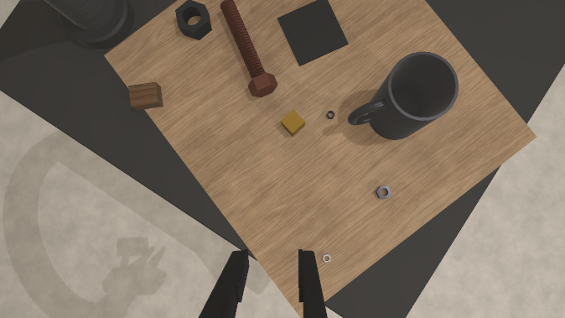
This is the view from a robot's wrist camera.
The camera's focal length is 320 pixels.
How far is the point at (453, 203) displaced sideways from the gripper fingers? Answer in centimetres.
21.0 right

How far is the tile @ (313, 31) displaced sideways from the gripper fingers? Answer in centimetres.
2.8 right

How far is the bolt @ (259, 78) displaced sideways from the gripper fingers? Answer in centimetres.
3.8 left

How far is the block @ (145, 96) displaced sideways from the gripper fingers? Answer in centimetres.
18.4 left

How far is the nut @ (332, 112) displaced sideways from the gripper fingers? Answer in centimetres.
5.3 right

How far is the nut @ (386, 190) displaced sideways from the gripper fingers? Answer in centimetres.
12.2 right

